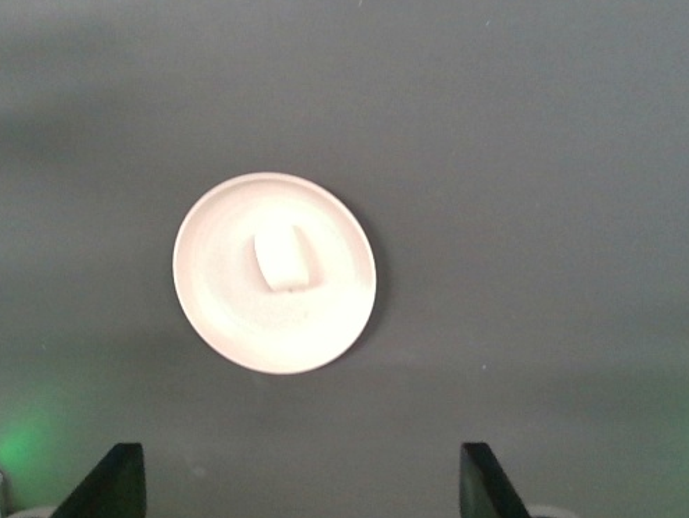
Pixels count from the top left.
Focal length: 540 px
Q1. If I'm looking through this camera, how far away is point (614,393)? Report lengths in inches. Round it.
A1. 21 inches.

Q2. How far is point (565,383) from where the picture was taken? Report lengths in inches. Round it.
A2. 21 inches.

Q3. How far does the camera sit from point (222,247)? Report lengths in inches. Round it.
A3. 21 inches.

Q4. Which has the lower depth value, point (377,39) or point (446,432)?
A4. Point (377,39).

